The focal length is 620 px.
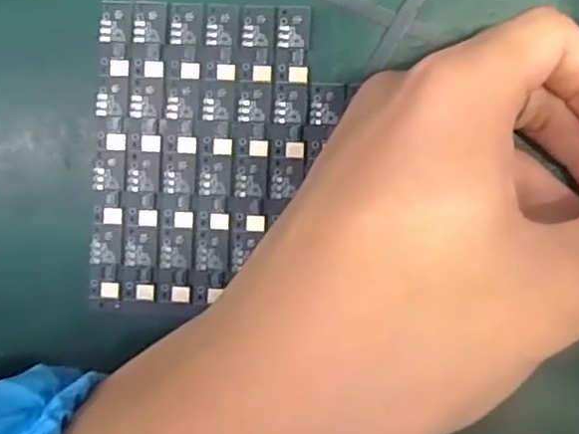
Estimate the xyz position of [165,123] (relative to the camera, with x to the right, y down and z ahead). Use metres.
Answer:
(-0.042, -0.032, 0.209)

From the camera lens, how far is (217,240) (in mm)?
214

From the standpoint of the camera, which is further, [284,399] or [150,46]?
[150,46]

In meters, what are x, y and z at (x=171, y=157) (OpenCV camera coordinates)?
(-0.040, -0.021, 0.211)

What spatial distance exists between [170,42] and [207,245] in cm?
7.0

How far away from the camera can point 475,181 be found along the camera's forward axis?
0.139 m

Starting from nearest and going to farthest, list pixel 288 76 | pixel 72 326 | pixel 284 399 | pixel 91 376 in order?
pixel 284 399 < pixel 91 376 < pixel 288 76 < pixel 72 326

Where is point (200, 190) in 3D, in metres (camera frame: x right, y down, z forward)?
(-0.030, -0.010, 0.211)

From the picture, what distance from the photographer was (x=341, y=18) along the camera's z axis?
199 millimetres

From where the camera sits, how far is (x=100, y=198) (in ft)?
0.703

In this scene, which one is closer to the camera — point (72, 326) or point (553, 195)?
point (553, 195)

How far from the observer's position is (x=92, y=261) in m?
0.216

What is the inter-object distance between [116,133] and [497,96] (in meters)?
0.129

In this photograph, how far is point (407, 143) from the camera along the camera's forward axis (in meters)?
0.140

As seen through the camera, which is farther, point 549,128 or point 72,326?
point 72,326

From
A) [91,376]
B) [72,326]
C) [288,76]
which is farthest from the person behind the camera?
[72,326]

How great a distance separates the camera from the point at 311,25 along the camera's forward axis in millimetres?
199

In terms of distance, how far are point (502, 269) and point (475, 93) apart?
1.61 inches

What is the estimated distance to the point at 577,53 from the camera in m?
0.165

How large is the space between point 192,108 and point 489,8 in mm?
106

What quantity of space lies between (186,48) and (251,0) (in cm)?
2.7

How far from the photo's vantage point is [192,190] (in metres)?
0.212
